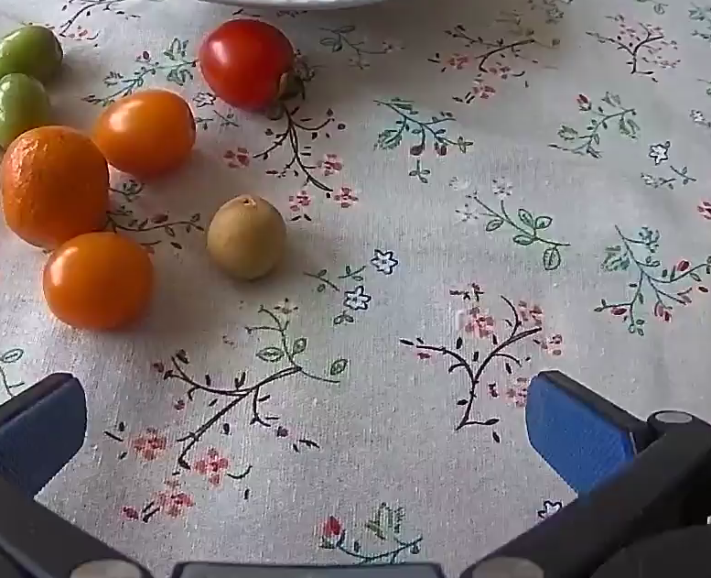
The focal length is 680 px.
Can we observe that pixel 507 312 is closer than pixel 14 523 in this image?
No

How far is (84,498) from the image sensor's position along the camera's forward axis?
178 millimetres

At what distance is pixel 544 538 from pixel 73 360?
0.17 meters

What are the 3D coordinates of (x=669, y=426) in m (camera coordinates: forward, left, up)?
(0.091, -0.046, -0.021)

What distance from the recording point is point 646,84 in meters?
0.30

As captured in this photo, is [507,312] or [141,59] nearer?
[507,312]

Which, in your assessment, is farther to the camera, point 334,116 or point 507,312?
point 334,116

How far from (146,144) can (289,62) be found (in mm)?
66

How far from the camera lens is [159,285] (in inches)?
8.69

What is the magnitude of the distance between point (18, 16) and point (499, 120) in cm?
23.6

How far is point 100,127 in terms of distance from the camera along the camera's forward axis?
22.9 cm

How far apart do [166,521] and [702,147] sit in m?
0.27

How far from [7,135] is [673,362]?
0.26 meters

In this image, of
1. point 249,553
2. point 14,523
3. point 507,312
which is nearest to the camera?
point 14,523

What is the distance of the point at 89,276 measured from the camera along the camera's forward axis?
0.19 meters

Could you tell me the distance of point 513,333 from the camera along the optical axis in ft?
0.74

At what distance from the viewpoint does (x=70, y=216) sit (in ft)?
0.68

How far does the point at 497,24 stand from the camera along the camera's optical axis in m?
0.32

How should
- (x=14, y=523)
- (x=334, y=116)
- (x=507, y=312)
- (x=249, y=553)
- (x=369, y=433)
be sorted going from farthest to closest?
(x=334, y=116), (x=507, y=312), (x=369, y=433), (x=249, y=553), (x=14, y=523)

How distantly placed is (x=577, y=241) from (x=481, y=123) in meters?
0.07

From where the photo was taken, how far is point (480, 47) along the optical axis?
0.999 ft

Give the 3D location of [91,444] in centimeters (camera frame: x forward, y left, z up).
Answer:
(18.6, 7.7, -4.7)

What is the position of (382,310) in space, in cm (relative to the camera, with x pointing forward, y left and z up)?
(22.6, -0.9, -0.7)
